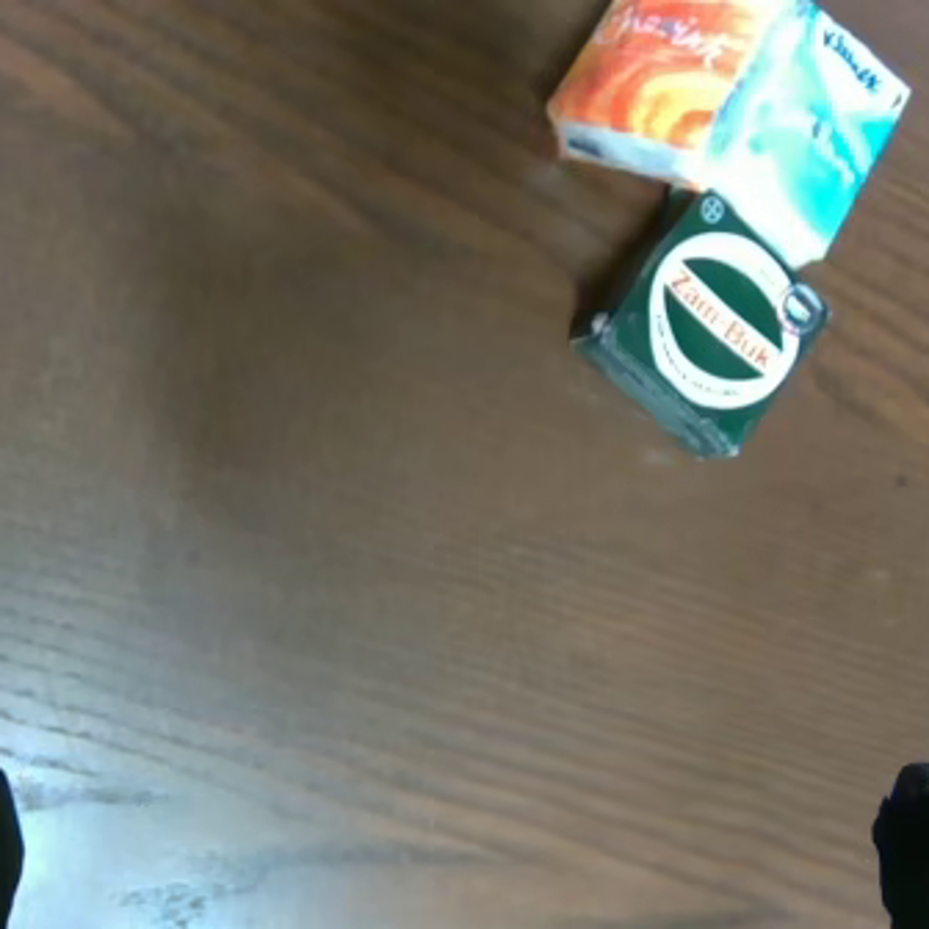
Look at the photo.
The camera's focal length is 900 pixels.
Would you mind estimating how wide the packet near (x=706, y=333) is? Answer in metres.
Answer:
0.060
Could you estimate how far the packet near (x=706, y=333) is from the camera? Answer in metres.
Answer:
0.284
